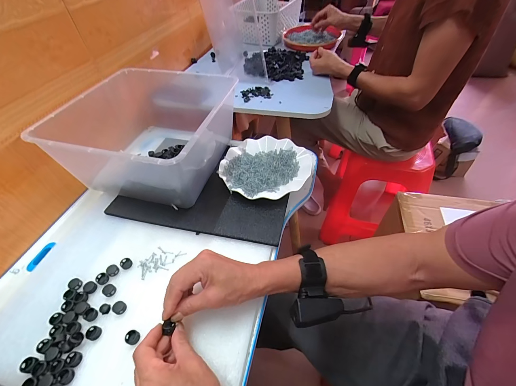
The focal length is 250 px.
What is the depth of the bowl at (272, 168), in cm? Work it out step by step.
Edges: (218, 168), (312, 168)
Real span ~ 19.6 cm
Apparent span = 312 - 218 = 94 px
Distance from the camera = focal length * real span / apparent span = 250 * 19.6 / 94 = 52.1 cm
